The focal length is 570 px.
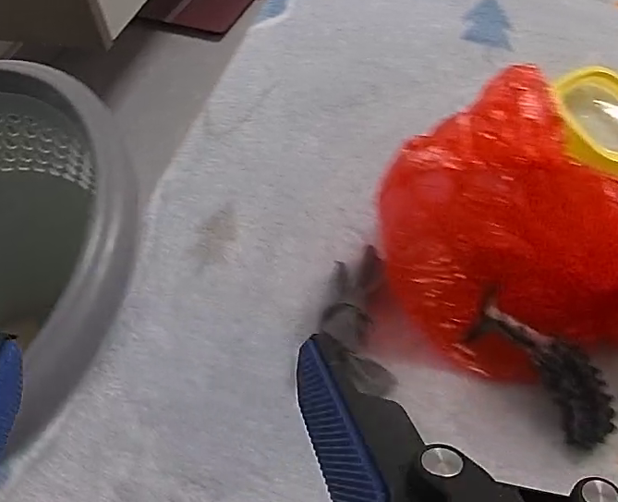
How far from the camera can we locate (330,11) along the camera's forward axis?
0.327 meters

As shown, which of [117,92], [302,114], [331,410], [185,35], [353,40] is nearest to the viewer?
[331,410]

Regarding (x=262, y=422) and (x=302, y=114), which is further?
(x=302, y=114)

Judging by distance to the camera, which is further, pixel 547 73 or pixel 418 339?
pixel 547 73

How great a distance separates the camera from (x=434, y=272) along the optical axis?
0.203 metres

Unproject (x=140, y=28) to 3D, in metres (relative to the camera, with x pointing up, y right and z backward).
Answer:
(0.440, -0.316, -1.021)

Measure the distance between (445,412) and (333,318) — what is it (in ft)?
0.185

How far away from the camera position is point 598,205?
18.2cm

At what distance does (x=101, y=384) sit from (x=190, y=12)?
0.975 meters

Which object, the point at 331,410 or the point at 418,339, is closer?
the point at 331,410

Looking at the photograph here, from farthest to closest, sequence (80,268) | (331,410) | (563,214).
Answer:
(80,268)
(563,214)
(331,410)

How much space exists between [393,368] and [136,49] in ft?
3.109

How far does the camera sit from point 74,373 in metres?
0.203

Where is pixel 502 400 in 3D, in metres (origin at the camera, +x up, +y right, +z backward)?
(-0.057, 0.077, -0.205)

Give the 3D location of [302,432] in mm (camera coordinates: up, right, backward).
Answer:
(-66, 0, -201)

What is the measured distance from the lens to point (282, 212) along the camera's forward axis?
9.91 inches

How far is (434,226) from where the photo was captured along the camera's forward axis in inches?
7.78

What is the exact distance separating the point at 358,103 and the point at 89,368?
0.183 meters

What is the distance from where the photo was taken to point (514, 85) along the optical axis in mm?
205

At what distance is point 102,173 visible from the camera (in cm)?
23.7

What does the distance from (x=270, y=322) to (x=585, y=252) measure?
4.90 inches

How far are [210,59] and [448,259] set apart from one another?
86.0 centimetres

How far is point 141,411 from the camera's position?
0.204 m
